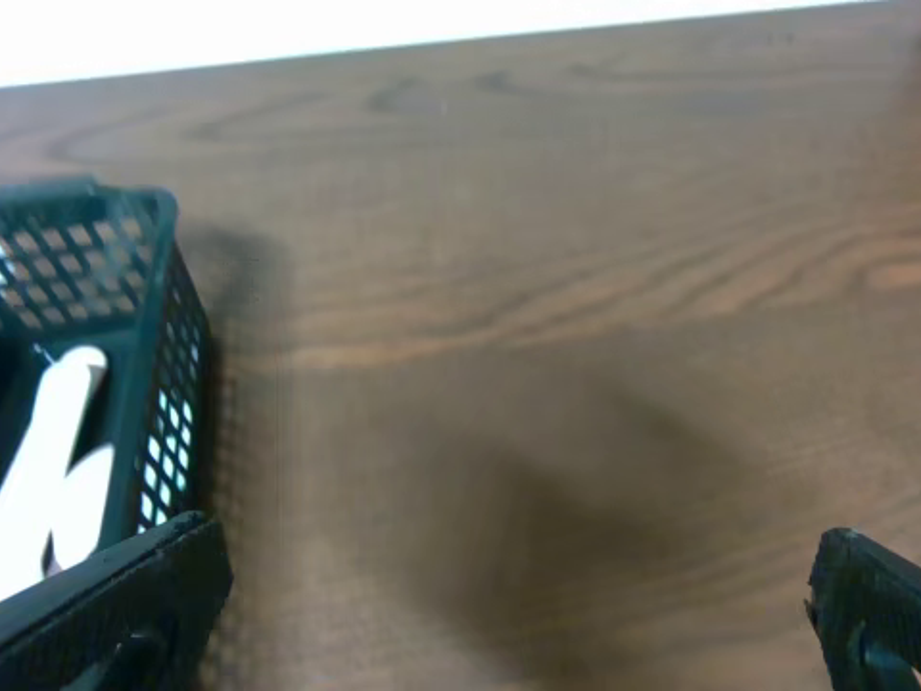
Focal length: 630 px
distance camera to the black basket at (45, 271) = 0.308 m
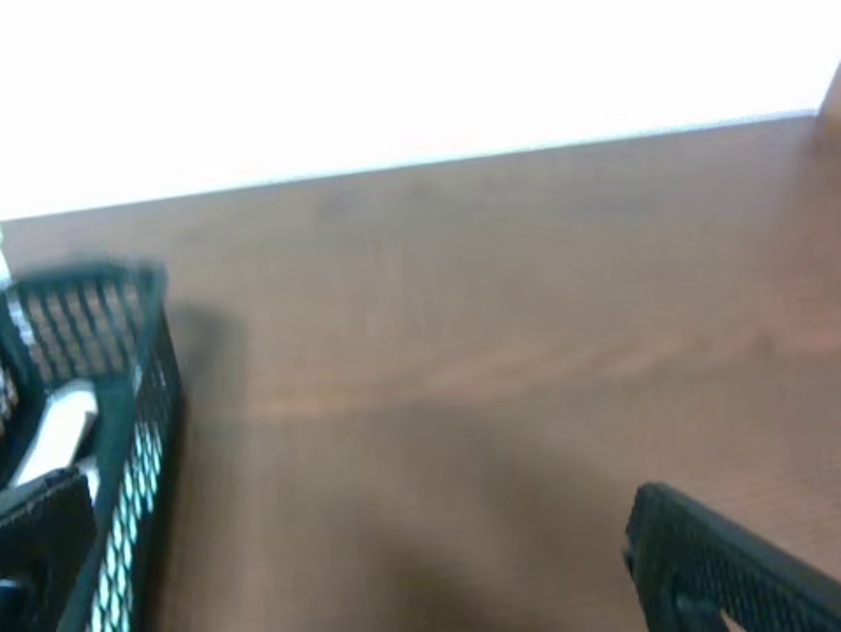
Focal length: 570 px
distance camera to the black basket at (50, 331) = 0.359 m
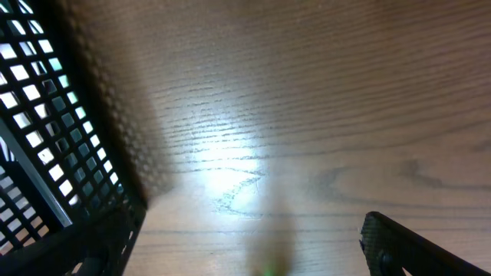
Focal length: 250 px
distance camera to the black basket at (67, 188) = 0.163 m
